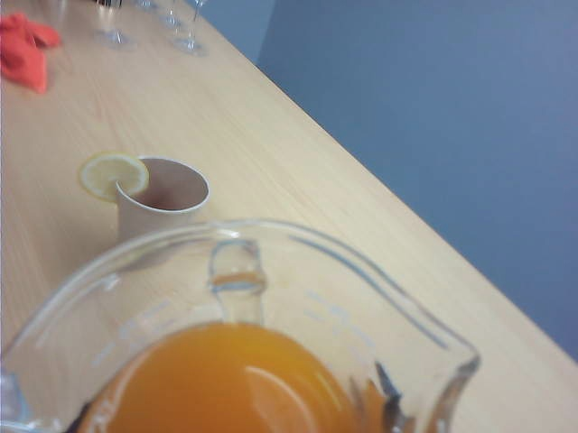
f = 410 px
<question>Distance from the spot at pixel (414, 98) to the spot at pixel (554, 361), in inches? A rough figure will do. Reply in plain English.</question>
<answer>Taking depth into account, the spot at pixel (554, 361) and the spot at pixel (414, 98) are 55 in apart.</answer>
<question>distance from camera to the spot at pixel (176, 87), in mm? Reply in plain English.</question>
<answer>From the viewpoint of this photo, the spot at pixel (176, 87) is 673 mm away.</answer>
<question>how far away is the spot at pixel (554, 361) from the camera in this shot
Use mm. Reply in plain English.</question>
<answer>The distance from the camera to the spot at pixel (554, 361) is 509 mm.</answer>
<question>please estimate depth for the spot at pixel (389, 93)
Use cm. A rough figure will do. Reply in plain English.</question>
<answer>Relative to the camera, the spot at pixel (389, 93) sits at a depth of 181 cm.</answer>
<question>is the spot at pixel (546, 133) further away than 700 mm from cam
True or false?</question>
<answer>True</answer>
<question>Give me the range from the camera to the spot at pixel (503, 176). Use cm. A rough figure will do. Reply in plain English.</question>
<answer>The camera sees the spot at pixel (503, 176) at a depth of 146 cm.</answer>
